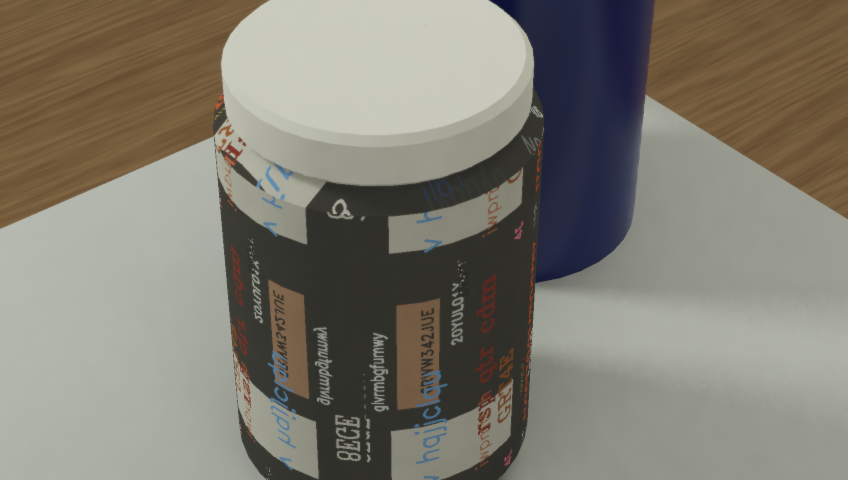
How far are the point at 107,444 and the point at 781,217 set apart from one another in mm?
242

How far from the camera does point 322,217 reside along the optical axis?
41.8 centimetres

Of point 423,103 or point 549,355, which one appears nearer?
point 423,103

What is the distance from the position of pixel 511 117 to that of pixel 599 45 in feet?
0.350

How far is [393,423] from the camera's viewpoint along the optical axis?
459 millimetres

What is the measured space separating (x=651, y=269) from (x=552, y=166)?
5.9 cm

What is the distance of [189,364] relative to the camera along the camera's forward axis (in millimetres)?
540

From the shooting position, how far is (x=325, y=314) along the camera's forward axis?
1.436 feet

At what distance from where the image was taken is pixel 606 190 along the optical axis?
56.2 cm

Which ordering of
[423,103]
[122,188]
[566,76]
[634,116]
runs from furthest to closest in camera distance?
[122,188]
[634,116]
[566,76]
[423,103]

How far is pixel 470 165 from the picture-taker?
41.9cm

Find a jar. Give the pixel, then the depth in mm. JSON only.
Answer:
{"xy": [380, 236], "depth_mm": 419}

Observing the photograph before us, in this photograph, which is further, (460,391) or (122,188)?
(122,188)

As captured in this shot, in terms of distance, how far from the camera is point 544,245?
1.844 feet

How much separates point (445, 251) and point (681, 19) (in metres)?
1.574

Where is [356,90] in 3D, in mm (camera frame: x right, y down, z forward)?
(-16, -36, 422)

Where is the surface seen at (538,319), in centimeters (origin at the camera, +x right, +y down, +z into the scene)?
(3.7, 2.5, 55.7)

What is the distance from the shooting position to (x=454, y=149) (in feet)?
1.357
